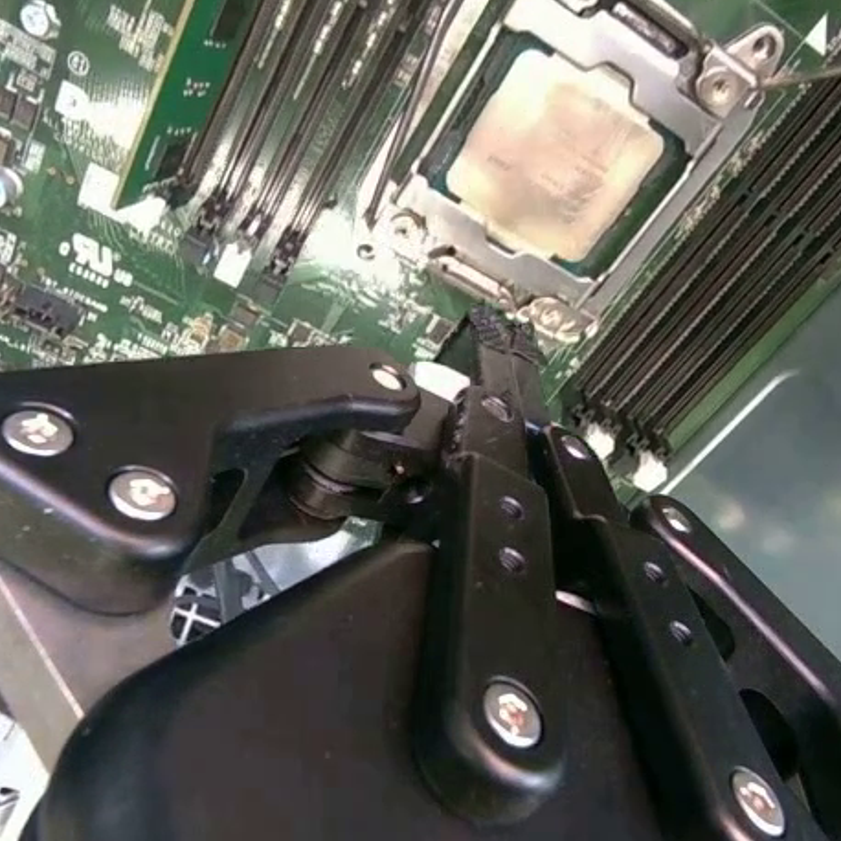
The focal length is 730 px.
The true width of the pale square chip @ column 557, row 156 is 4.3 centimetres.
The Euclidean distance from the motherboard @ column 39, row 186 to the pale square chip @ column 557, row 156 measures 13.4 centimetres.
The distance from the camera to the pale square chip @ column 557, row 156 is 17.7 centimetres.
